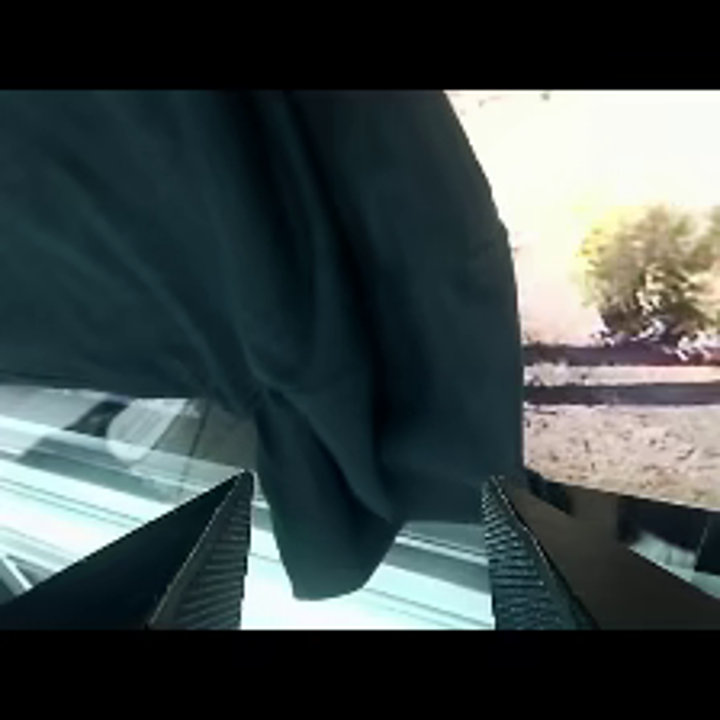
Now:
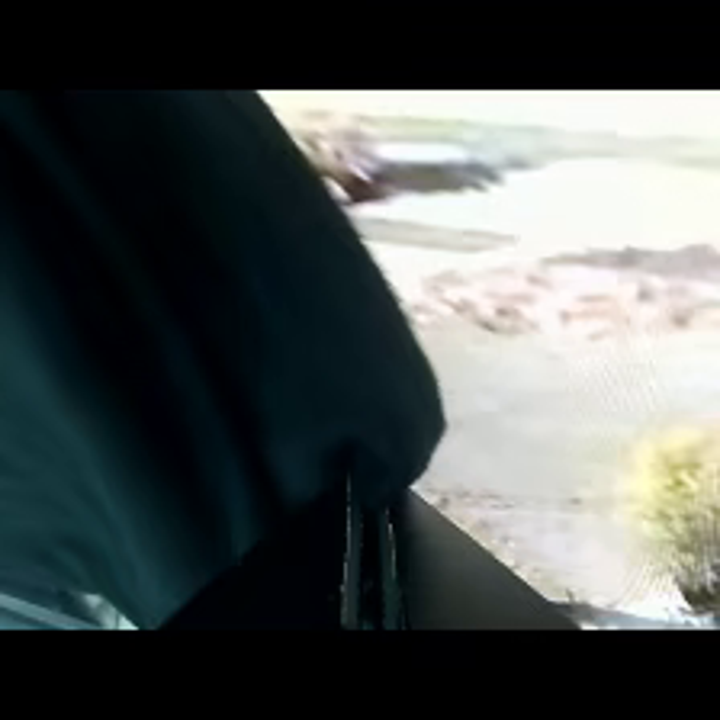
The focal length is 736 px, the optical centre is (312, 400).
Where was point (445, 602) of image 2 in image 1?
on the gripper
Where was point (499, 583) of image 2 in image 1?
on the gripper
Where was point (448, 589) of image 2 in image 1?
on the gripper
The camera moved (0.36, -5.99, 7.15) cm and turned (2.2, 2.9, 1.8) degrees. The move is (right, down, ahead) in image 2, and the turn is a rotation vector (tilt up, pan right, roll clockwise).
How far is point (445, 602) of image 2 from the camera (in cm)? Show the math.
In image 1: it moves with the camera, so can't triangulate
Depth ~ 11.1 cm
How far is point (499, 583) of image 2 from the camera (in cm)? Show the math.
In image 1: it moves with the camera, so can't triangulate
Depth ~ 11.6 cm
